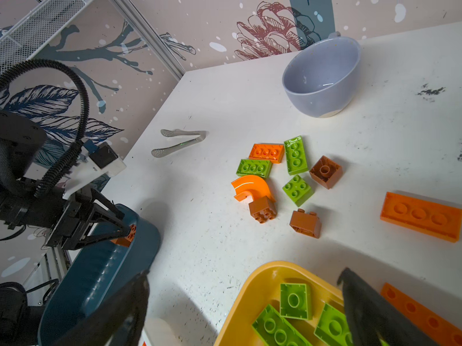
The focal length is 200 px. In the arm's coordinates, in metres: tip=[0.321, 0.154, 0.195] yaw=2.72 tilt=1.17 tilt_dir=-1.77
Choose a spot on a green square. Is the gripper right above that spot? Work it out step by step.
Green square: at (296, 304)
Going straight down, the gripper lands at: (320, 306)
Gap right in the picture ≈ -0.023 m
Gap up in the picture ≈ 0.002 m
Picture right, in the arm's axes = (cos(yaw), sin(yaw)) = (cos(2.72), sin(2.72)) = (-0.912, 0.409)
Picture up, in the arm's axes = (-sin(yaw), cos(yaw)) = (-0.409, -0.912)
Move = gap right × picture right + gap up × picture up = -0.023 × (-0.912, 0.409) + 0.002 × (-0.409, -0.912) = (0.020, -0.011) m
Goal = tip + move = (0.321, 0.154) + (0.020, -0.011) = (0.341, 0.143) m
Length of the move = √(0.020² + (-0.011)²) = 0.023 m
Lined up (within 0.02 m)? 0.023 ≥ 0.02, so no
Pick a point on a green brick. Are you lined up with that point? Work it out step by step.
Green brick: at (276, 332)
Going straight down, the gripper lands at: (320, 306)
Gap right in the picture ≈ -0.048 m
Gap up in the picture ≈ -0.020 m
Picture right, in the arm's axes = (cos(yaw), sin(yaw)) = (cos(2.72), sin(2.72)) = (-0.912, 0.409)
Picture up, in the arm's axes = (-sin(yaw), cos(yaw)) = (-0.409, -0.912)
Move = gap right × picture right + gap up × picture up = -0.048 × (-0.912, 0.409) + (-0.020) × (-0.409, -0.912) = (0.052, -0.001) m
Goal = tip + move = (0.321, 0.154) + (0.052, -0.001) = (0.373, 0.153) m
Length of the move = √(0.052² + (-0.001)²) = 0.052 m
Lined up (within 0.02 m)? 0.052 ≥ 0.02, so no
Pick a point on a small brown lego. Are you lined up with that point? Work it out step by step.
Small brown lego: at (326, 172)
Going straight down, the gripper lands at: (320, 306)
Gap right in the picture ≈ 0.048 m
Gap up in the picture ≈ 0.153 m
Picture right, in the arm's axes = (cos(yaw), sin(yaw)) = (cos(2.72), sin(2.72)) = (-0.912, 0.409)
Picture up, in the arm's axes = (-sin(yaw), cos(yaw)) = (-0.409, -0.912)
Move = gap right × picture right + gap up × picture up = 0.048 × (-0.912, 0.409) + 0.153 × (-0.409, -0.912) = (-0.106, -0.120) m
Goal = tip + move = (0.321, 0.154) + (-0.106, -0.120) = (0.215, 0.034) m
Length of the move = √((-0.106)² + (-0.120)²) = 0.160 m
Lined up (within 0.02 m)? 0.160 ≥ 0.02, so no
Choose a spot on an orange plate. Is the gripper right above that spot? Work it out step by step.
Orange plate: at (259, 293)
Going straight down, the gripper lands at: (320, 306)
Gap right in the picture ≈ -0.059 m
Gap up in the picture ≈ 0.013 m
Picture right, in the arm's axes = (cos(yaw), sin(yaw)) = (cos(2.72), sin(2.72)) = (-0.912, 0.409)
Picture up, in the arm's axes = (-sin(yaw), cos(yaw)) = (-0.409, -0.912)
Move = gap right × picture right + gap up × picture up = -0.059 × (-0.912, 0.409) + 0.013 × (-0.409, -0.912) = (0.048, -0.036) m
Goal = tip + move = (0.321, 0.154) + (0.048, -0.036) = (0.369, 0.118) m
Length of the move = √(0.048² + (-0.036)²) = 0.060 m
Lined up (within 0.02 m)? 0.060 ≥ 0.02, so no
